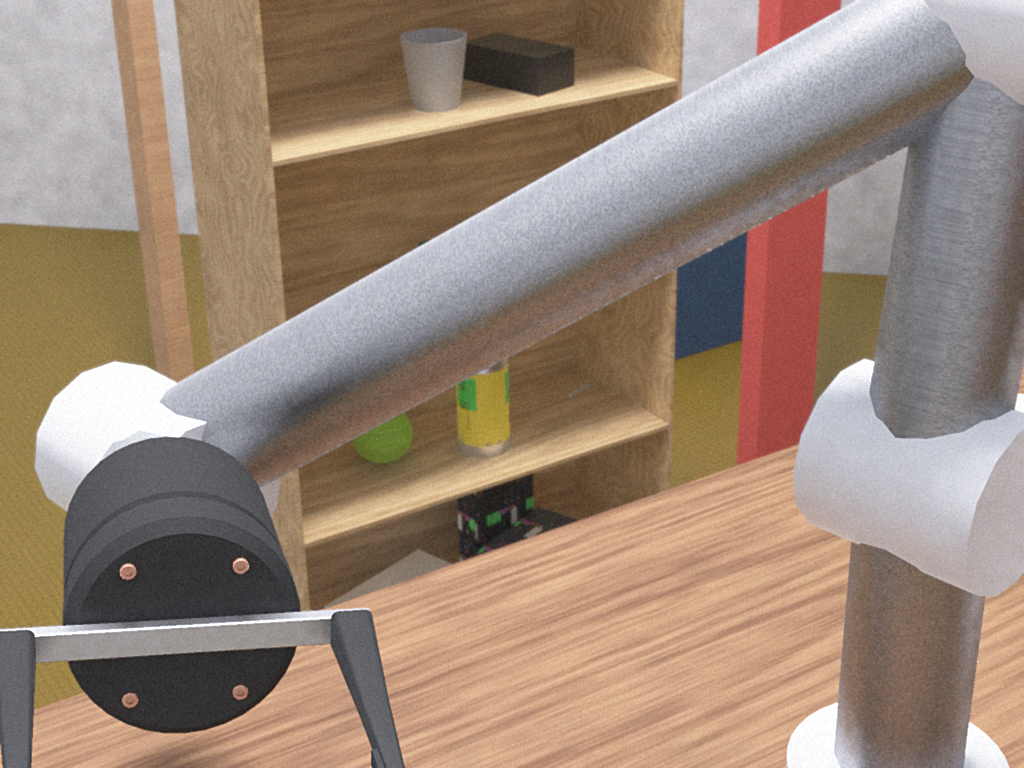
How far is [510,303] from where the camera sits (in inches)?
22.94

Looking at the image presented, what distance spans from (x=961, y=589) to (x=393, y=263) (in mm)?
243

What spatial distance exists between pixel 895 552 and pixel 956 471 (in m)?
0.045

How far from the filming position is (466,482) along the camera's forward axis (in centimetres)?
186.6

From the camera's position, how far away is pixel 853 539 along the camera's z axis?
61.2cm

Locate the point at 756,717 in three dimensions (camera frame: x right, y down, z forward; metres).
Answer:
(0.112, 0.153, 0.745)

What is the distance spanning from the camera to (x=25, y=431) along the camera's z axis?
2.960 m

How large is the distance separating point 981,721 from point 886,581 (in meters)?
0.174

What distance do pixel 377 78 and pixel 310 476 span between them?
461 millimetres

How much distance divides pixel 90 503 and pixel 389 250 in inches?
54.42

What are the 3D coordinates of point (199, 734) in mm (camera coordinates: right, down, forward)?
(-142, 160, 740)

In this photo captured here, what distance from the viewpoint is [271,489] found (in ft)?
2.146

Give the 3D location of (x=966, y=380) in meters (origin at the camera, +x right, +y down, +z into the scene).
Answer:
(0.158, -0.001, 0.566)

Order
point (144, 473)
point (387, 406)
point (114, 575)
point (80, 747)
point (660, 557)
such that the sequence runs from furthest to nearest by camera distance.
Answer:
point (660, 557)
point (80, 747)
point (387, 406)
point (144, 473)
point (114, 575)

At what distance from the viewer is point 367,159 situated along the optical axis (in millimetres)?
1852

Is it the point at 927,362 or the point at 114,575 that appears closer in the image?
the point at 114,575

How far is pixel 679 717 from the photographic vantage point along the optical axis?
2.446 feet

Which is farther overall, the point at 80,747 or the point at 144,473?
the point at 80,747

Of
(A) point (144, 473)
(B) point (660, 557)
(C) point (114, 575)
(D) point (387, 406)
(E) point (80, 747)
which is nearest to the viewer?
(C) point (114, 575)

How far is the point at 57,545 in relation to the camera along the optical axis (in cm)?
259.5

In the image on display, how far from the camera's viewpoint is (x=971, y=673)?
2.055 feet

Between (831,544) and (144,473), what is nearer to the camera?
(144,473)

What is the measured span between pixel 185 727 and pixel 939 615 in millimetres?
277
